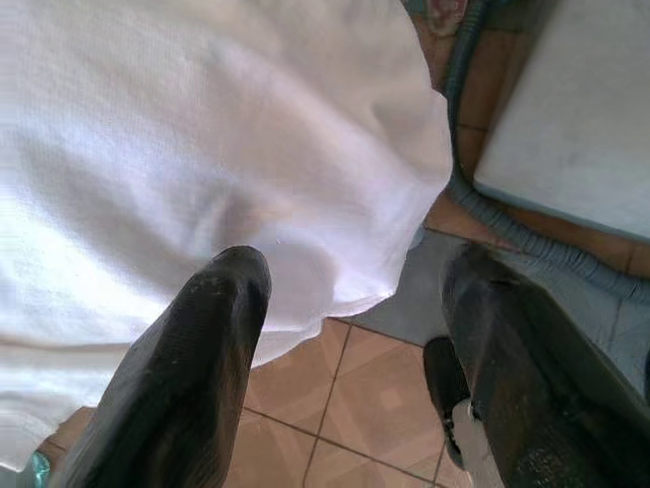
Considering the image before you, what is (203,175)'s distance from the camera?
0.314ft

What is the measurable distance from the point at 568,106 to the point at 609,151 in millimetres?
74

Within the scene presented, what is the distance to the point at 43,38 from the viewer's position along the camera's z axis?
77 mm

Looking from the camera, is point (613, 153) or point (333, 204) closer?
point (333, 204)

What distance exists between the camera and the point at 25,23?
78 millimetres

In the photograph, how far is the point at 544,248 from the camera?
62.0cm

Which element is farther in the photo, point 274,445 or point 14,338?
point 274,445

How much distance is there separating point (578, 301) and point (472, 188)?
0.230 metres

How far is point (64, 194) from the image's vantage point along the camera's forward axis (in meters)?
0.087

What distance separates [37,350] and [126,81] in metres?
0.081

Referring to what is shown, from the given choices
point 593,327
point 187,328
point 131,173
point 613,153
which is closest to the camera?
point 187,328

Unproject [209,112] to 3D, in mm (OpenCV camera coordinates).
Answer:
(-26, -29, 91)

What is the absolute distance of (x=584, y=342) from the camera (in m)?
0.064

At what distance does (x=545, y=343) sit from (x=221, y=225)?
0.249ft

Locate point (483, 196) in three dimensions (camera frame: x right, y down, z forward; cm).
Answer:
(24.3, -7.2, 64.7)

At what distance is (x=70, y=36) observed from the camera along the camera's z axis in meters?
0.078

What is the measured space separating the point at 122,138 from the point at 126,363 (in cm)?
4.6

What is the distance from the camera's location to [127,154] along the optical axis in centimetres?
8.6

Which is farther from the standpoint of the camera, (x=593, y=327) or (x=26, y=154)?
(x=593, y=327)

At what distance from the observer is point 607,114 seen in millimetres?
368

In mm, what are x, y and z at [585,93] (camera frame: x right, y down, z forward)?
(224, -131, 358)

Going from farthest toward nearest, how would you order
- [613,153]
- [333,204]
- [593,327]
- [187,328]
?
[593,327] > [613,153] > [333,204] > [187,328]

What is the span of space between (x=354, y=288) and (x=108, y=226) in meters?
0.083
